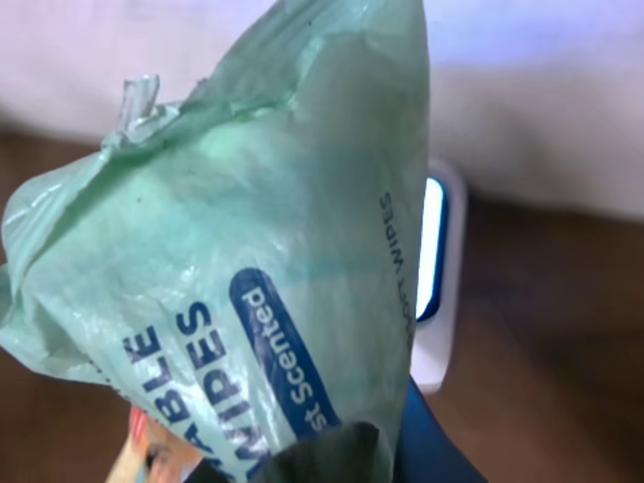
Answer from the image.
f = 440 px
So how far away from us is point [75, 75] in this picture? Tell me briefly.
34 centimetres or so.
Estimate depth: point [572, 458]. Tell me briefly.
About 25 centimetres.
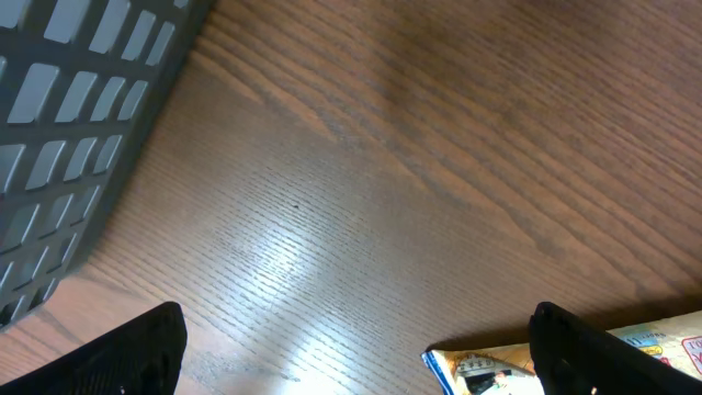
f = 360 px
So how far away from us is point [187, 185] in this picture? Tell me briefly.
27 centimetres or so.
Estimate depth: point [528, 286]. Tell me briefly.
About 26 centimetres.
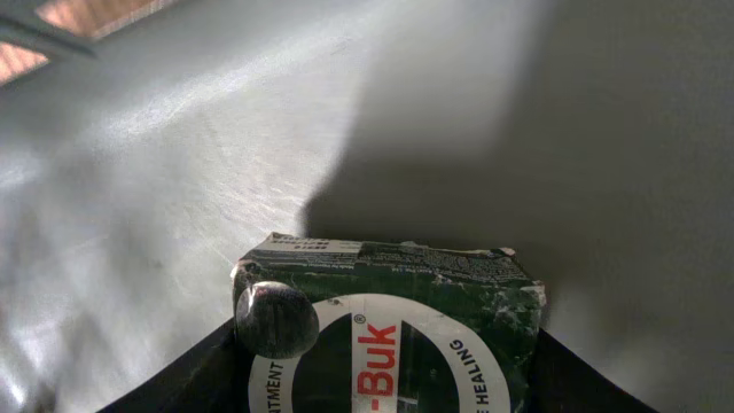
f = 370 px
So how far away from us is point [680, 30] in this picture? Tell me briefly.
10 centimetres or so.
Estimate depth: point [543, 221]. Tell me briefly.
About 11 centimetres.
